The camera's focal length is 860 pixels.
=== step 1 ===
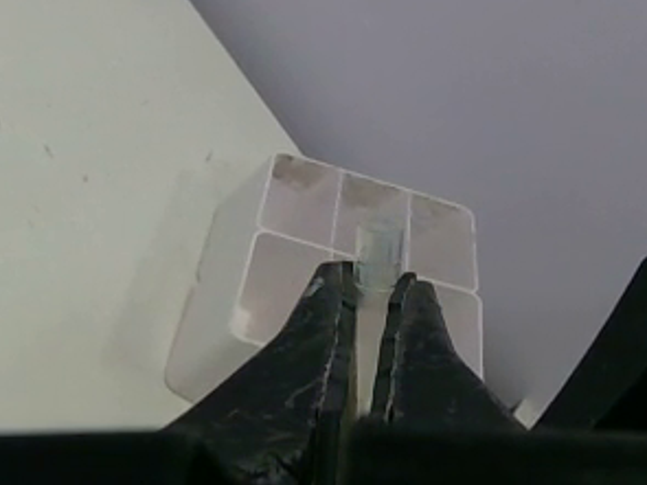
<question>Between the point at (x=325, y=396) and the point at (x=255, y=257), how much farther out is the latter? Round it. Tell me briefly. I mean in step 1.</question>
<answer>My estimate is 19 in.</answer>
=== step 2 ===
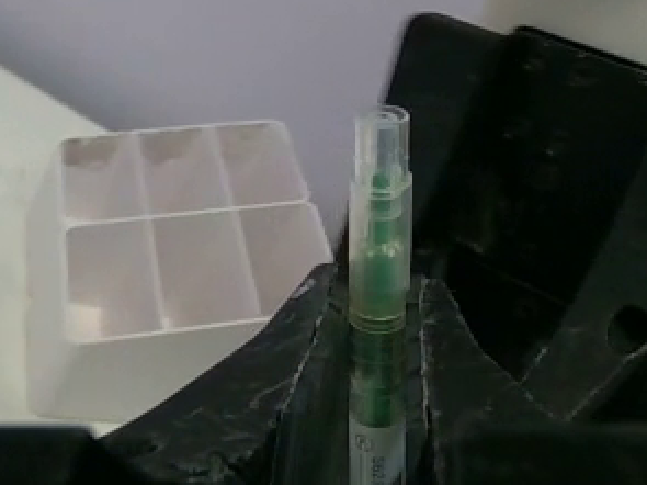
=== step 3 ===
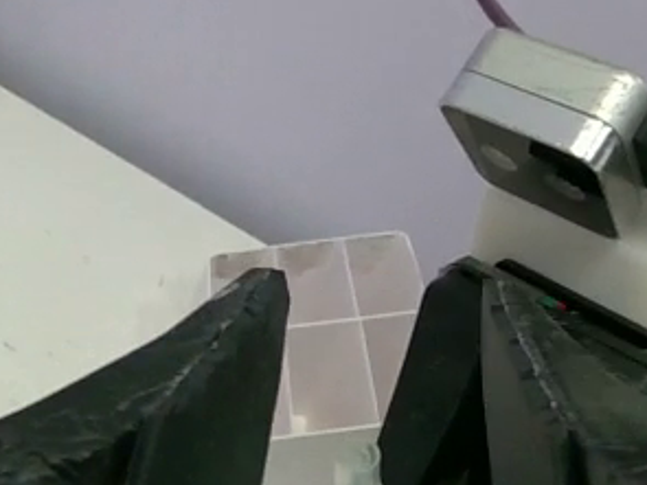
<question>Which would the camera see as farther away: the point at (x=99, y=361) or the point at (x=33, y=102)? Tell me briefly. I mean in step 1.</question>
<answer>I think the point at (x=33, y=102).</answer>
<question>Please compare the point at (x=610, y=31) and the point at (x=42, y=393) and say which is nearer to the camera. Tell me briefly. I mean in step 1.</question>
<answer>It's the point at (x=42, y=393).</answer>
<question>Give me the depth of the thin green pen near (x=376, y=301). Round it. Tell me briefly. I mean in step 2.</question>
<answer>It's 5 in away.</answer>
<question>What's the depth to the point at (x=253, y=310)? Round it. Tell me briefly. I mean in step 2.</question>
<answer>Its depth is about 21 in.</answer>
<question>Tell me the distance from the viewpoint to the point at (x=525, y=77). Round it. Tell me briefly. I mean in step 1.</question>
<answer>Somewhere near 29 in.</answer>
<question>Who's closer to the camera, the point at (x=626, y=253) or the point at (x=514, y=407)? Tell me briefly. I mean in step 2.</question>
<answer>I'd say the point at (x=514, y=407).</answer>
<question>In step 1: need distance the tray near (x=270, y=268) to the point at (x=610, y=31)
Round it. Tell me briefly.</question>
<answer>Just about 14 in.</answer>
